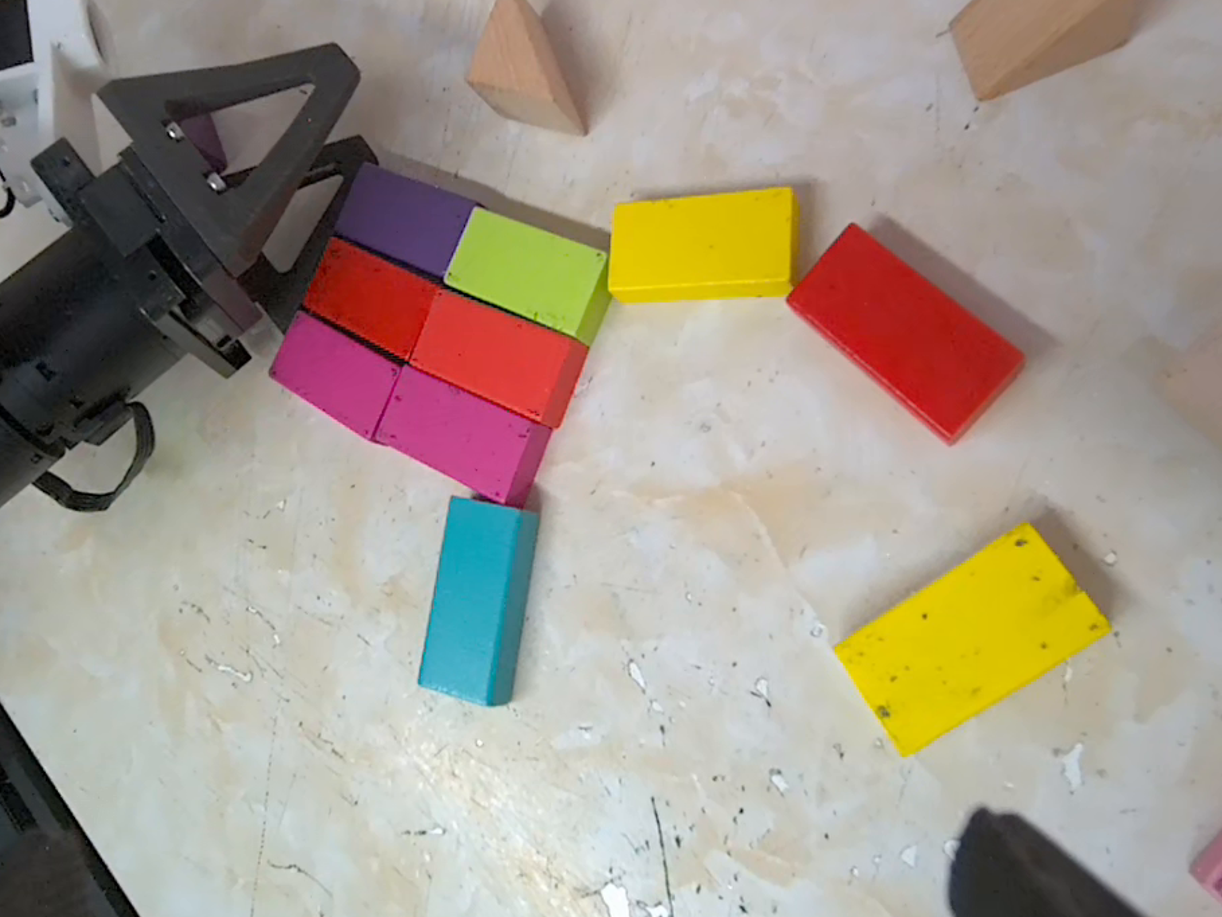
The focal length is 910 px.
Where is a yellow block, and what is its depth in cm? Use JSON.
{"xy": [999, 620], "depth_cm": 23.6}
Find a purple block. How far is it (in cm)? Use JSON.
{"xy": [399, 217], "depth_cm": 35.8}
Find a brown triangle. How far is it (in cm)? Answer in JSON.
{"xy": [1053, 10], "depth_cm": 25.5}
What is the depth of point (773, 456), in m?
0.286
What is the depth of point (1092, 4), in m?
0.245
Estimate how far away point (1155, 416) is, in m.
0.243
